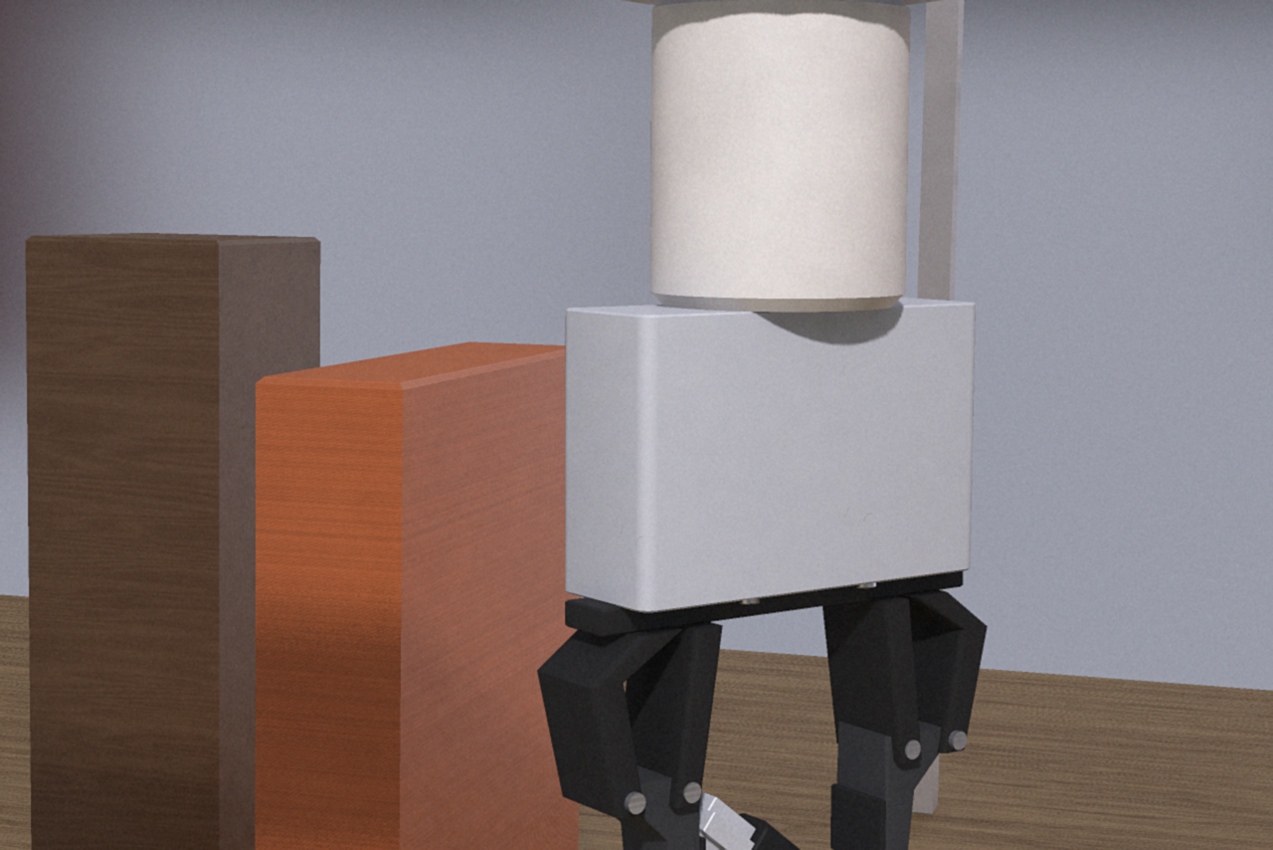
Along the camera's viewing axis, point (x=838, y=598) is 20.3 inches out.
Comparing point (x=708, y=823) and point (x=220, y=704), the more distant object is point (x=220, y=704).
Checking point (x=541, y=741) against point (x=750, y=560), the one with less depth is point (x=750, y=560).
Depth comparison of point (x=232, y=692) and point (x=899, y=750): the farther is point (x=232, y=692).
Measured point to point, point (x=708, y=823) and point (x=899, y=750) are 2.1 inches apart.
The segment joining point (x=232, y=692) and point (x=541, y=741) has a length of 14.1 inches.
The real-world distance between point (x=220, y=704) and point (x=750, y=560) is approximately 57.2 inches.
